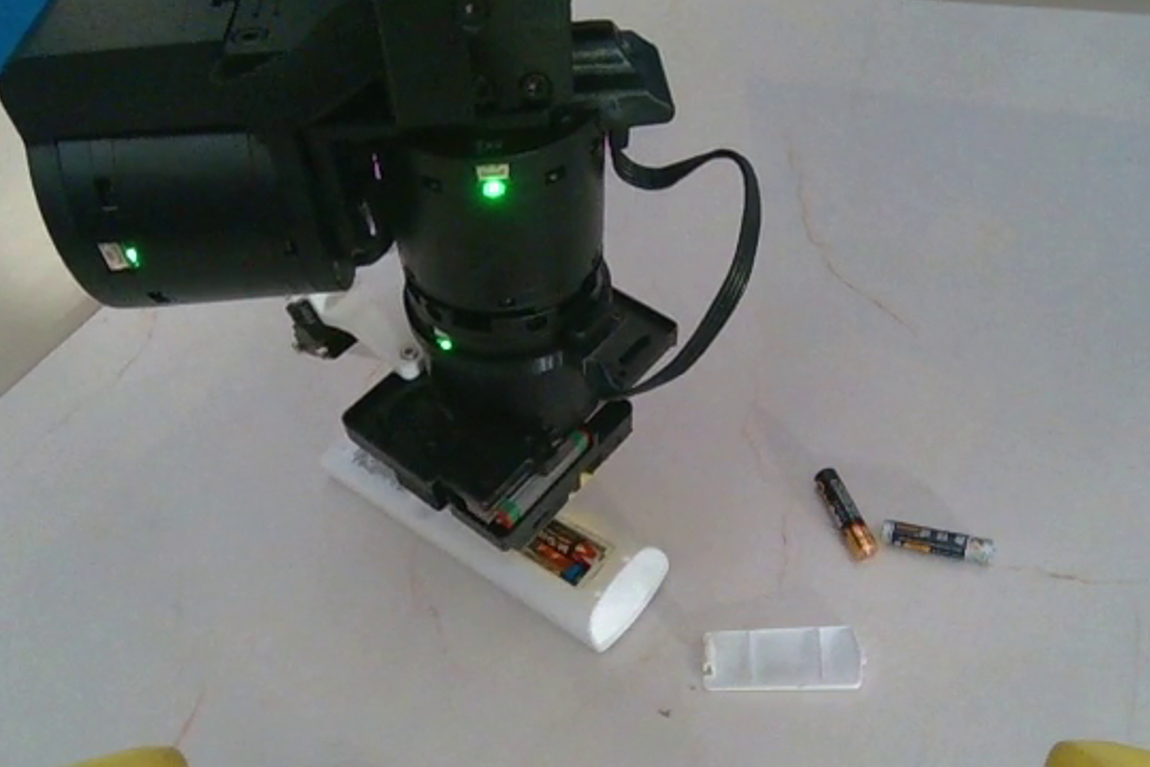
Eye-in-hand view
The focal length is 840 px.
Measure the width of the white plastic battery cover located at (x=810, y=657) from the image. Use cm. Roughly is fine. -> roughly 2 cm
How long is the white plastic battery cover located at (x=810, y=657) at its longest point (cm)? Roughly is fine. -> It's 6 cm long.
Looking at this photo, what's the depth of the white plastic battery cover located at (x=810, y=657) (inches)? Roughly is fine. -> 13 in, roughly.
